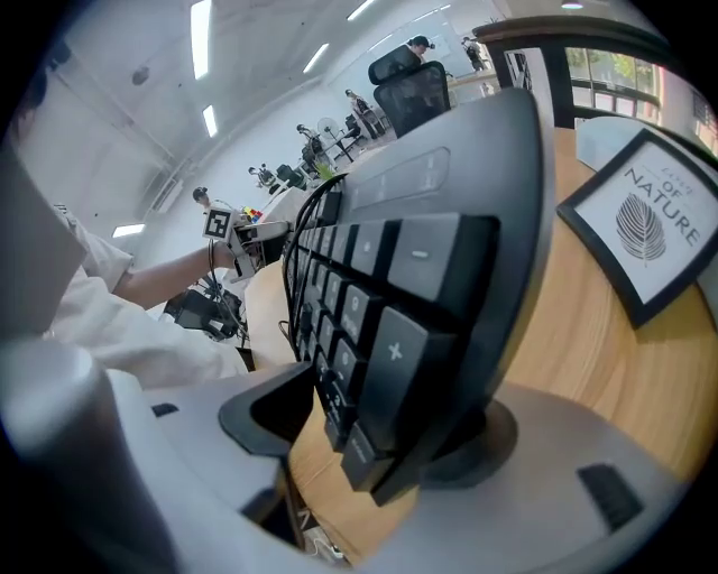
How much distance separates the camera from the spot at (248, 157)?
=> 3.49m
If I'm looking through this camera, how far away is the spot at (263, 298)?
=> 0.43m
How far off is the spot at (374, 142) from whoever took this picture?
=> 3.65m
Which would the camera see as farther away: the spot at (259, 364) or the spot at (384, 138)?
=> the spot at (384, 138)
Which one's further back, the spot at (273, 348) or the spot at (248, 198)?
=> the spot at (248, 198)
